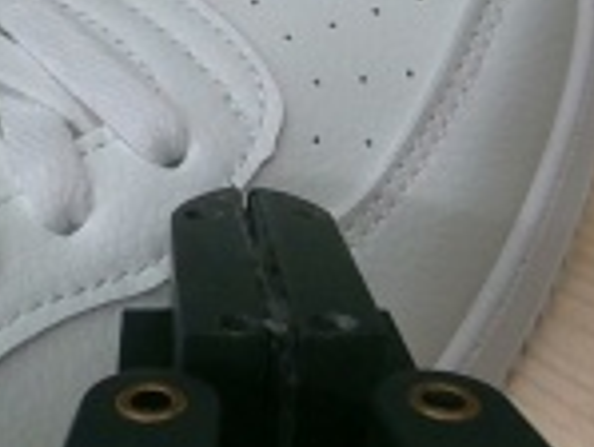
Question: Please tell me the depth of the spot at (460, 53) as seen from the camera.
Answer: ~131 millimeters

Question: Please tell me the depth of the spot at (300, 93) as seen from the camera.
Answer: ~130 millimeters

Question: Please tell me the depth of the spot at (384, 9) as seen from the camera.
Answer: ~140 millimeters

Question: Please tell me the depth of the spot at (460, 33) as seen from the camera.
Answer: ~133 millimeters

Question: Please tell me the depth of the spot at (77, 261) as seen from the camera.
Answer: ~103 millimeters

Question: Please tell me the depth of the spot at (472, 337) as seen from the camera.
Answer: ~123 millimeters

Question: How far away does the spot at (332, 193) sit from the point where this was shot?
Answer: ~117 millimeters

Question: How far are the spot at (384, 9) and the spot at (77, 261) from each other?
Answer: ~67 millimeters

